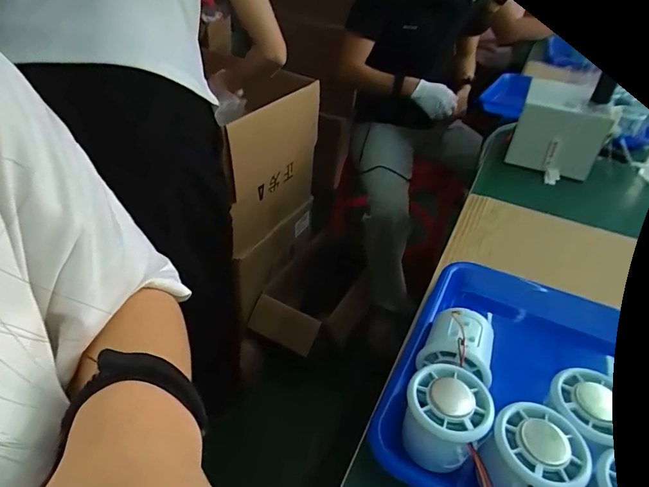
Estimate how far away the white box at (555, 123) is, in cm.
67.3
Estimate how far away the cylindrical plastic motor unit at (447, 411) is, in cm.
29.9
